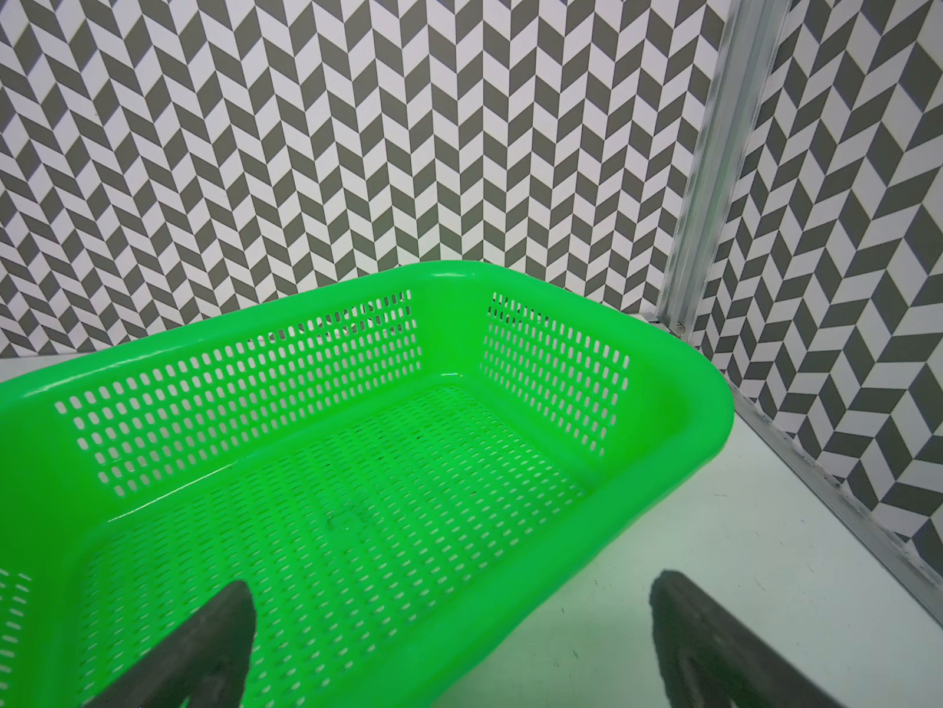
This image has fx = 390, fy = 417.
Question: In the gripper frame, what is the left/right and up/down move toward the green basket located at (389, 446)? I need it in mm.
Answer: Left: 28 mm, down: 103 mm.

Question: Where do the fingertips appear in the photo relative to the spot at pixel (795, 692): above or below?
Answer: Above.

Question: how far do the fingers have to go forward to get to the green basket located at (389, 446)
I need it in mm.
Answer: About 189 mm.

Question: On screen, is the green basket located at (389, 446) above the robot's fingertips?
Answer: Yes.

